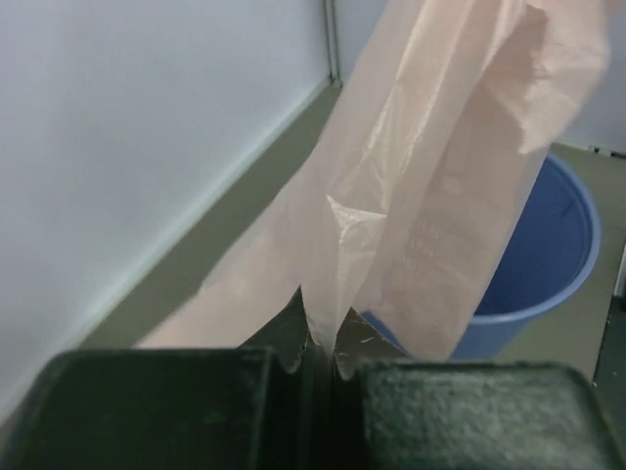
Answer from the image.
### How long would a straight line from pixel <603, 327> to pixel <95, 197> be, in mm? Return JSON.
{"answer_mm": 796}

### Which of these two is further from the camera: pixel <181, 257>, pixel <519, 398>? Return JSON.
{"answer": "pixel <181, 257>"}

### What's the range from the camera to pixel <554, 182>, in mm? Return JSON.
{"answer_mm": 390}

### How far off is pixel <95, 197> from whoever took this picture, in mm? Return JSON.
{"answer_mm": 602}

### Along the viewing direction, how far away is pixel <603, 327>, in mm? Return JSON.
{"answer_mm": 552}

### How far away from the viewer does pixel <54, 40> sit, in mm? Return JSON.
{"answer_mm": 479}

### Camera-to-pixel <109, 167> range, in mm? Return JSON.
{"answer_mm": 603}

